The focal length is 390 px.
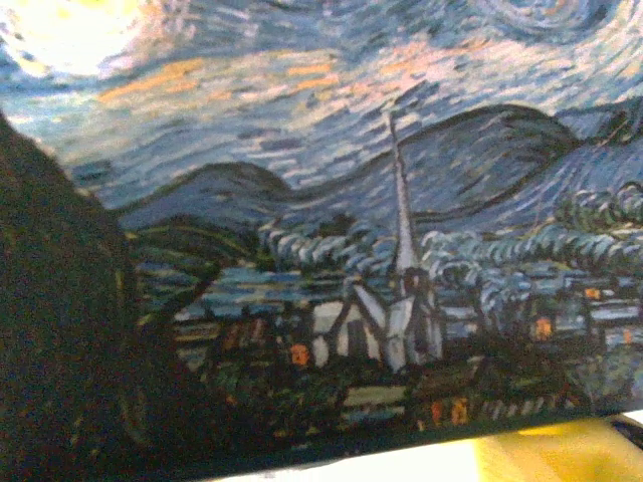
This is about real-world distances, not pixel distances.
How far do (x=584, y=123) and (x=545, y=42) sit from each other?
0.048 feet

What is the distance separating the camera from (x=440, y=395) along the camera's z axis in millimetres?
61

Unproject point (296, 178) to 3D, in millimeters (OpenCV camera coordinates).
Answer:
(-4, -9, 57)

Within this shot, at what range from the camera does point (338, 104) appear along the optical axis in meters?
0.057

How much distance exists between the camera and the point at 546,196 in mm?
63

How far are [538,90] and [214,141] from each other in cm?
5.1

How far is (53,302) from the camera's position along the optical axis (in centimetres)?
5.4

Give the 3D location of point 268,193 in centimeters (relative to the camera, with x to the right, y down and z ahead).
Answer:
(-0.8, -0.7, 5.6)

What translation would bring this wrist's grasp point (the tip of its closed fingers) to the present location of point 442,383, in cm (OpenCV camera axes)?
(1.7, -1.2, -3.2)

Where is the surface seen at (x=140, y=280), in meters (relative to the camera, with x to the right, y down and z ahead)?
(-0.026, 0.005, 0.055)

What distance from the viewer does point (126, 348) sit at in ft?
0.179

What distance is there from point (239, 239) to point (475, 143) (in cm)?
3.9

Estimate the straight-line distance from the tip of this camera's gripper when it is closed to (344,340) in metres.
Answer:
0.040

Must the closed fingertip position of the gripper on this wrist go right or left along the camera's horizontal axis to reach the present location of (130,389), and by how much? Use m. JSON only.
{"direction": "left", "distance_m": 0.029}

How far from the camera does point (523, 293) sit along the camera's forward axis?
0.062 meters

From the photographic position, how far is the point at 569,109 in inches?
2.48

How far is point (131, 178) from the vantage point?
0.175 ft

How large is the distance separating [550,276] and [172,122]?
0.205 ft

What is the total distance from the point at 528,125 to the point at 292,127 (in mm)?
38

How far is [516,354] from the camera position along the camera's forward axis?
0.204 ft
